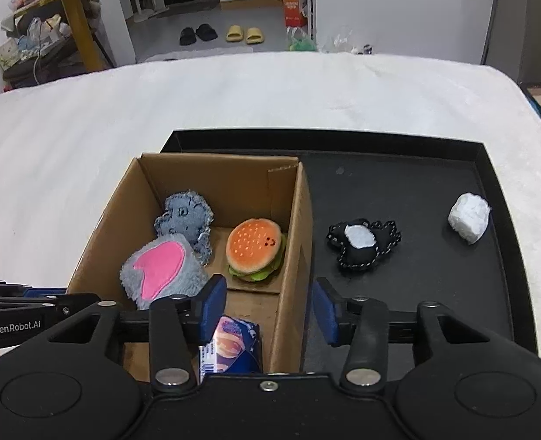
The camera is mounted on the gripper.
what is distance between the spot at (37, 56) and the spot at (244, 66)
(in metres)
About 1.167 metres.
Which is at less depth: the spot at (126, 186) or the spot at (446, 173)?
It's the spot at (126, 186).
Tell me the distance between the camera and the spot at (37, 56). (in metres)
Somewhere near 1.039 metres.
How far is the spot at (149, 392) located from the spot at (446, 173) (metres)?
Approximately 0.397 metres.
